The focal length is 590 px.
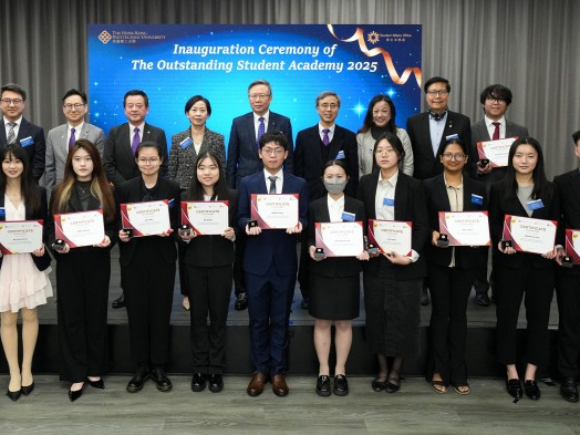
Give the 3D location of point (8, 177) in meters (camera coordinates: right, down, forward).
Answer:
(-1.57, -0.22, 3.22)

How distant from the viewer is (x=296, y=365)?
3.77 m

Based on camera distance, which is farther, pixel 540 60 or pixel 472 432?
pixel 540 60

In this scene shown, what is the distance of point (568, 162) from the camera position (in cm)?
853

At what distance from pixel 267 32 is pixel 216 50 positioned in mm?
662

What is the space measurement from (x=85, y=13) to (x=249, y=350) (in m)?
6.18

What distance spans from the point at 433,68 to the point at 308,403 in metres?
6.09

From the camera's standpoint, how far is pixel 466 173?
141 inches

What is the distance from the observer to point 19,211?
3219 mm

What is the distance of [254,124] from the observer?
413 centimetres

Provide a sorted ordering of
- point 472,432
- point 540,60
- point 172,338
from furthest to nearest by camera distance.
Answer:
point 540,60 → point 172,338 → point 472,432

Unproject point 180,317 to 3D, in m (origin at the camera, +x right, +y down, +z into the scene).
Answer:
(-0.73, 0.67, 3.94)

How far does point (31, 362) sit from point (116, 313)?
0.64m

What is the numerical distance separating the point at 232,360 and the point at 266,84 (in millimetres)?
1867

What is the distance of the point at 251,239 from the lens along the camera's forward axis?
339 cm

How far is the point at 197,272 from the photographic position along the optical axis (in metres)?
3.39

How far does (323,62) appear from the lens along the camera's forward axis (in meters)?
7.27

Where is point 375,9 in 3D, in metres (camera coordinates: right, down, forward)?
(1.17, -2.85, 8.15)

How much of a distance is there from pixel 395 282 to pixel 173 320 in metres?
1.47

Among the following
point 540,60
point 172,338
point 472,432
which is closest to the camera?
point 472,432

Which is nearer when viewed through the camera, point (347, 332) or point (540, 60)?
point (347, 332)

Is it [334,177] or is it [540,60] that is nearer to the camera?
[334,177]

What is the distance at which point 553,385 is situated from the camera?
366 cm
